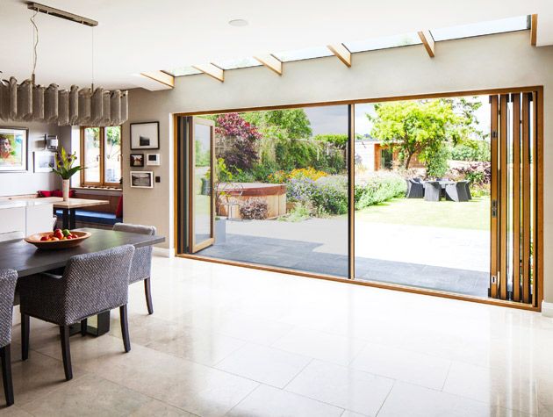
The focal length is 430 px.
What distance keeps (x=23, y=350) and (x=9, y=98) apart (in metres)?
1.75

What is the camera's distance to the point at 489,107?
4.32 metres

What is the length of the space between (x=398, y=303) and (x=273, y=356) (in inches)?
68.8

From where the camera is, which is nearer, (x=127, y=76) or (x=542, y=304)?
(x=542, y=304)

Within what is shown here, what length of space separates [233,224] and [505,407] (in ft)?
16.7

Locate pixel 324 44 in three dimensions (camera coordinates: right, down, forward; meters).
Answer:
(0.46, -1.56, 4.13)

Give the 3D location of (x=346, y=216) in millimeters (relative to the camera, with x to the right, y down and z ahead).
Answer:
(855, 97, 5312)

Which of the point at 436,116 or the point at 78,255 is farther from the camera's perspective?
the point at 436,116

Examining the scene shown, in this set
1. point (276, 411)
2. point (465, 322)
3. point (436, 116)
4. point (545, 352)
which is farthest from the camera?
point (436, 116)

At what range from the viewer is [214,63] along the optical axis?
5.48m

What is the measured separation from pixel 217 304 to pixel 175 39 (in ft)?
8.33

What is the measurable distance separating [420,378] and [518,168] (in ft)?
8.14

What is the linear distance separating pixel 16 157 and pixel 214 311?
20.1ft

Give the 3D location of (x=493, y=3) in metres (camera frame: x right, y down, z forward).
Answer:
(1.57, -1.47, 3.12)

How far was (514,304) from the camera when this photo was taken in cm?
421

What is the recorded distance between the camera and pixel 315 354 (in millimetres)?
3133

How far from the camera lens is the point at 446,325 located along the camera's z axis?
3.73 m

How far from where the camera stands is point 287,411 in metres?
2.39

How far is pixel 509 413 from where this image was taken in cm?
239

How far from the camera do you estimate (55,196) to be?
833 cm

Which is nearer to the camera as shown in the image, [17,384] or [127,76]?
[17,384]

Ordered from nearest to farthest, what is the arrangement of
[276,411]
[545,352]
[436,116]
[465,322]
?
[276,411] → [545,352] → [465,322] → [436,116]

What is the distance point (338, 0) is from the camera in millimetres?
3113
